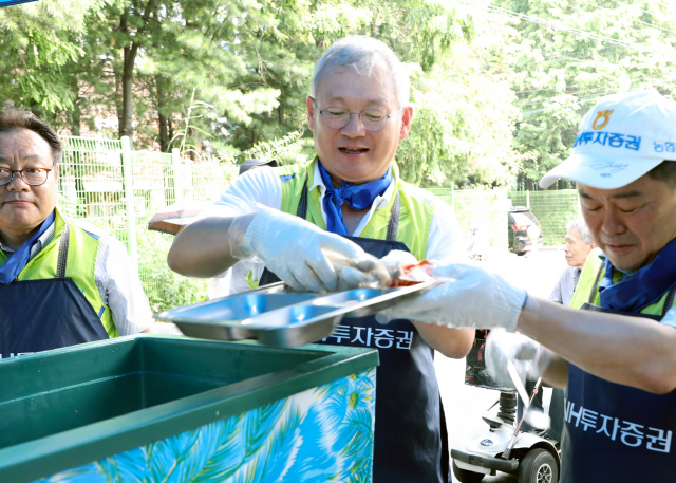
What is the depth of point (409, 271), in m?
1.39
